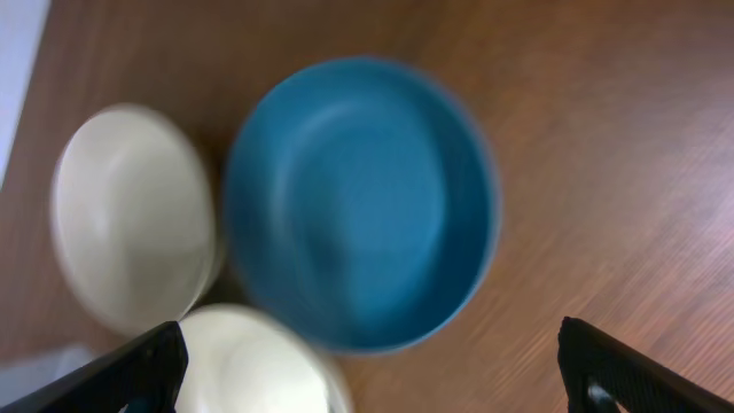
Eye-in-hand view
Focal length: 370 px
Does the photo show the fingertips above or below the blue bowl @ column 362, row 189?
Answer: below
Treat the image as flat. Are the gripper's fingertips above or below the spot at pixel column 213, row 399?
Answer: above
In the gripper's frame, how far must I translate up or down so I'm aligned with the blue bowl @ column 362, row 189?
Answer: 4 cm down
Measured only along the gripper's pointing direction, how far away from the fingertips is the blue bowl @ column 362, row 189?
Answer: about 20 cm
